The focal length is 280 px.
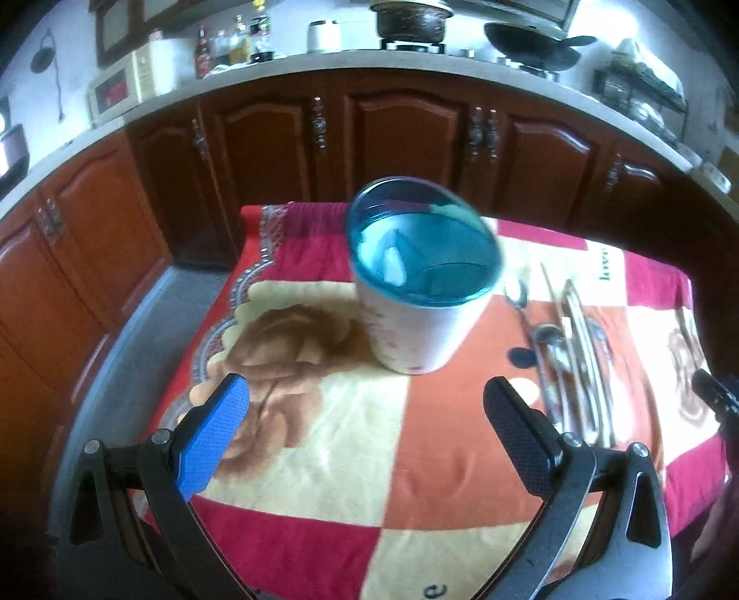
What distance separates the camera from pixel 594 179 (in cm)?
55.7

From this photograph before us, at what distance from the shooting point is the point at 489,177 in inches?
25.83

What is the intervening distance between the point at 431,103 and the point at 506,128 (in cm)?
19.7

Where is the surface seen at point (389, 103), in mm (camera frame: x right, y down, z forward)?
(58, -481, 566)

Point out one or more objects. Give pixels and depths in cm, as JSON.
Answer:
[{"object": "counter", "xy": [324, 60], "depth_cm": 48.2}, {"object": "blanket-covered table", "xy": [324, 443], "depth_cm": 21.6}]

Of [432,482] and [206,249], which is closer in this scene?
[432,482]

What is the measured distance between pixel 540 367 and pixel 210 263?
1197 millimetres

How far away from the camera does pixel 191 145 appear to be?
0.681 meters

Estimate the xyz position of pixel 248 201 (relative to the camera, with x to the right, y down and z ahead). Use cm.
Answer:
(-38.2, -33.2, 83.5)

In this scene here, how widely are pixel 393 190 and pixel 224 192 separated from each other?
0.812 metres

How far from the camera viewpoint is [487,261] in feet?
0.676

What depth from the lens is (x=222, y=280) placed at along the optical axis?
3.606 ft

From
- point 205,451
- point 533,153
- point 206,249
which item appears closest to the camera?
point 205,451

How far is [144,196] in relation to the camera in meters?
0.823

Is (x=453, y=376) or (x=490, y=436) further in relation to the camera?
(x=453, y=376)

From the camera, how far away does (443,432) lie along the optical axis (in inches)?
8.71

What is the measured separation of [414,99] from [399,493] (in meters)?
0.736

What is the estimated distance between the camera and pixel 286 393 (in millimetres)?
248
